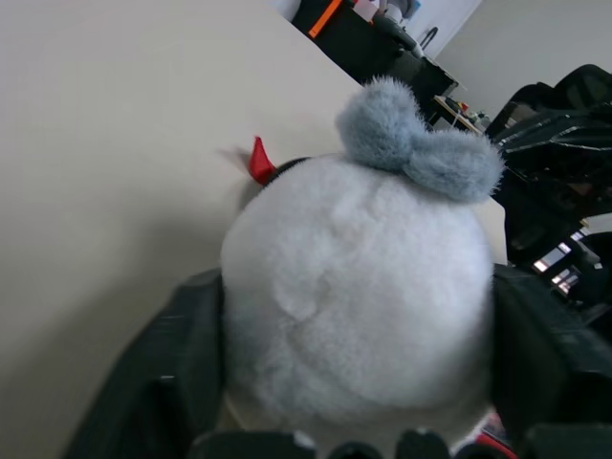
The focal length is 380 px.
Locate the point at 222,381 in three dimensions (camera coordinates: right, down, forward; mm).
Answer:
(-19, 32, 82)

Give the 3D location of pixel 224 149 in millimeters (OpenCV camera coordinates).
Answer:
(-45, -45, 203)

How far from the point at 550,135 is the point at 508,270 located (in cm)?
8.0

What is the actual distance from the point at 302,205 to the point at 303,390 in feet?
0.125

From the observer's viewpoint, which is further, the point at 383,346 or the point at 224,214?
the point at 224,214

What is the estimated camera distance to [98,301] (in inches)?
3.99

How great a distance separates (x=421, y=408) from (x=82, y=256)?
0.098 meters

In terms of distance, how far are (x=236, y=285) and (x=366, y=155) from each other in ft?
0.135

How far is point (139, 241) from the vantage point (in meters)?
0.125

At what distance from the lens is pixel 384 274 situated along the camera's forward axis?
7.3 cm

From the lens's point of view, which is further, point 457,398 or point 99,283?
point 99,283

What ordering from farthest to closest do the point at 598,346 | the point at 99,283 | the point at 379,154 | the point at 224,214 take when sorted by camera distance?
1. the point at 224,214
2. the point at 99,283
3. the point at 379,154
4. the point at 598,346

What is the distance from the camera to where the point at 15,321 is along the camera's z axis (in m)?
0.087

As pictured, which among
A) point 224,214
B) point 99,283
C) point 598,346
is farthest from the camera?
point 224,214

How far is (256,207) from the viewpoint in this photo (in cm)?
8.9

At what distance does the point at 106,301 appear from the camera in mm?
102

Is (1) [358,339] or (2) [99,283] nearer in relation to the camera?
(1) [358,339]

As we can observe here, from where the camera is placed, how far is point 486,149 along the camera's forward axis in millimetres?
78

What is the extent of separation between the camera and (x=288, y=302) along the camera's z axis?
0.249 feet

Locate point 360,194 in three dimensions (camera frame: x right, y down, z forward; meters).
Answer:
(0.011, -0.008, 0.081)

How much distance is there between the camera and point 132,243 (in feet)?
0.402

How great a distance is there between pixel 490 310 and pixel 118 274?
0.328 feet

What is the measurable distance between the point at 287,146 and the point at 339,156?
16.8 cm
